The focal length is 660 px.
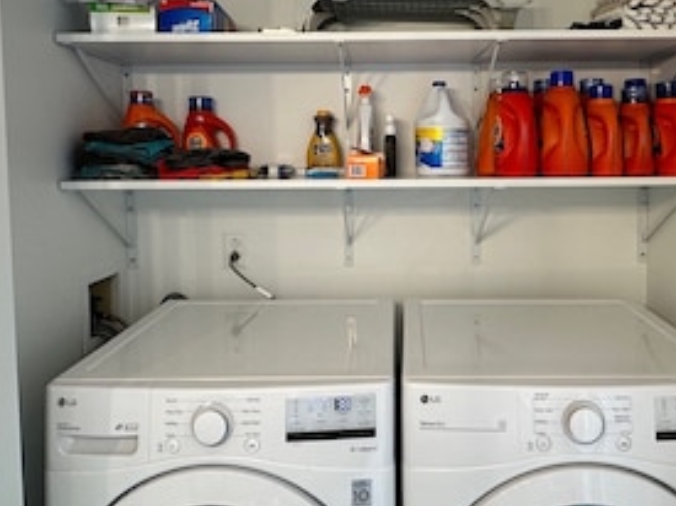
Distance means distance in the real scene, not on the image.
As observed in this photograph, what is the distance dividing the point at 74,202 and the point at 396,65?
104 cm

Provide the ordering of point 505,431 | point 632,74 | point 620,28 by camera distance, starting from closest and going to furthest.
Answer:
1. point 505,431
2. point 620,28
3. point 632,74

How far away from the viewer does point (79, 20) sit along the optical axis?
182 centimetres

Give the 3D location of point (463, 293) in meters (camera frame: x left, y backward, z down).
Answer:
(-0.43, -2.22, 0.12)

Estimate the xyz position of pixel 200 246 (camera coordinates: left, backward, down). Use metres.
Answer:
(0.44, -2.25, -0.04)

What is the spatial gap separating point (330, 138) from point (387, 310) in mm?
545

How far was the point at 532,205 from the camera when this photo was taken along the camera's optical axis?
7.02 feet

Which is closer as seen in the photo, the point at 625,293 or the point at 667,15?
the point at 667,15

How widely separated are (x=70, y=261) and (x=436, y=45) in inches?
45.7

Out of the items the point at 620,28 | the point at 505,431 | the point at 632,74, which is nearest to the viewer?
the point at 505,431

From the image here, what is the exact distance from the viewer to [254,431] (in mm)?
1440

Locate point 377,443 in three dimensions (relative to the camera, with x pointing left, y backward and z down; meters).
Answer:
(-0.09, -1.44, 0.39)

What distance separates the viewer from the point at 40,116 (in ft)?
5.56

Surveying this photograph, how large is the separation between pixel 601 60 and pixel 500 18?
0.38 metres

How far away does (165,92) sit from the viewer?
2183 millimetres

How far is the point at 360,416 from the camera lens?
4.72 ft

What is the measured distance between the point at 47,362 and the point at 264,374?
0.59m

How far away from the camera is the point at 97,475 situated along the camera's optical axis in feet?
4.87

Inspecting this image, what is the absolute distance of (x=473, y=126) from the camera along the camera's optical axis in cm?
207

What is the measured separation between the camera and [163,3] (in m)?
1.77

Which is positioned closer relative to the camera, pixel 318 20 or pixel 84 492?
pixel 84 492

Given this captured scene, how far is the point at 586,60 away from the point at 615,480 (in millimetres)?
1230

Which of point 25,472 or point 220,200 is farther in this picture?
point 220,200
